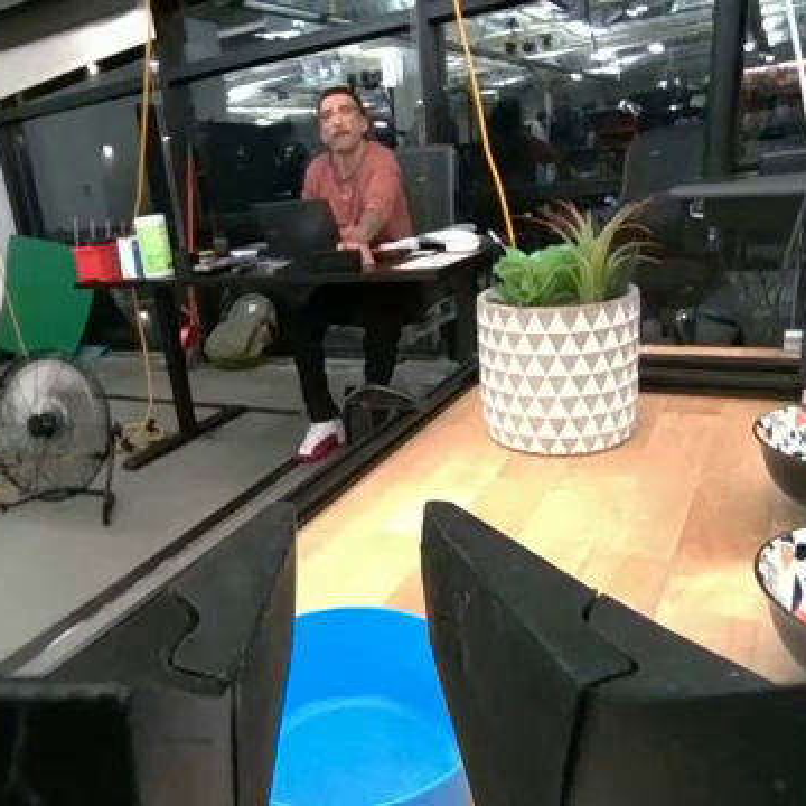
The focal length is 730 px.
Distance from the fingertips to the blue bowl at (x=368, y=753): 259 mm.
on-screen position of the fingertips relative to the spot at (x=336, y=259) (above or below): Below.
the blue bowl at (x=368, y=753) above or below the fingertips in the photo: Below.
